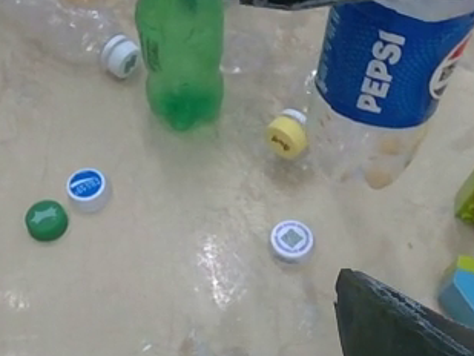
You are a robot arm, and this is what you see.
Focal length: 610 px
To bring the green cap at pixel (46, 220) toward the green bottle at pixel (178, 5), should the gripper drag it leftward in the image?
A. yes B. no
B.
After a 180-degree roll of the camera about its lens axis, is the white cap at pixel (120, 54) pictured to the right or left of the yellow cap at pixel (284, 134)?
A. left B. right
B.
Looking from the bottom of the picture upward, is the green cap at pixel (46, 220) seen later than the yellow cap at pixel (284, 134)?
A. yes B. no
B.
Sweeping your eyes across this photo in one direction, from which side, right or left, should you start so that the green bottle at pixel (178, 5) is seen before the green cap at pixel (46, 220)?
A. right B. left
A.
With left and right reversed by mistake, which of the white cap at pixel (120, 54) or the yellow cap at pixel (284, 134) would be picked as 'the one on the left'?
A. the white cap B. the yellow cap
B.
